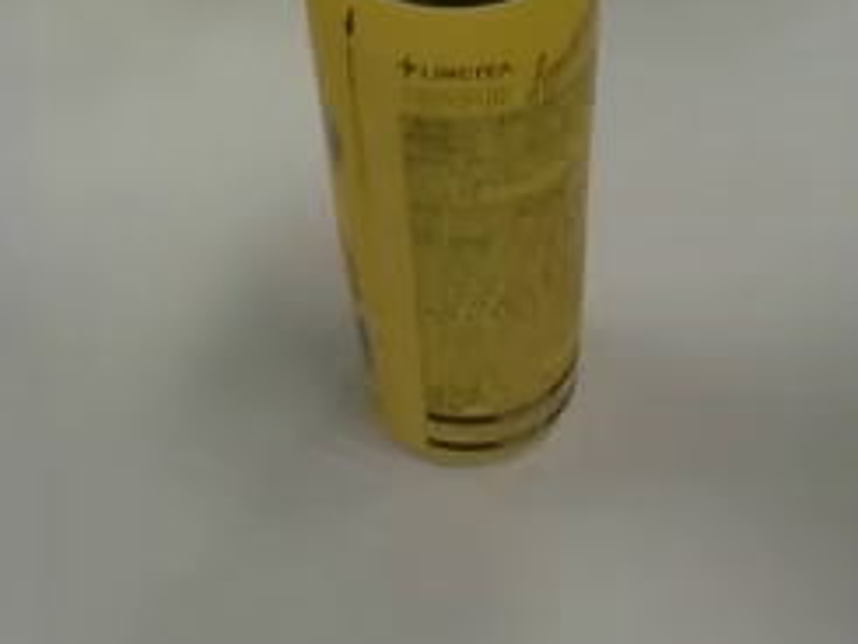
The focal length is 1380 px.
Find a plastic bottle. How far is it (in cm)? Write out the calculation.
Pixel: (453, 8)
Edges: (320, 68), (593, 68)
Size in pixels = 593 − 320 = 273 px
Actual size ≈ 5.8 cm
Depth = focal length × actual size / size in pixels = 1380 × 5.8 / 273 = 29.3 cm
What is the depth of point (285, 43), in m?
0.50
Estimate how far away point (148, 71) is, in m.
0.49
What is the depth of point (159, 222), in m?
0.45
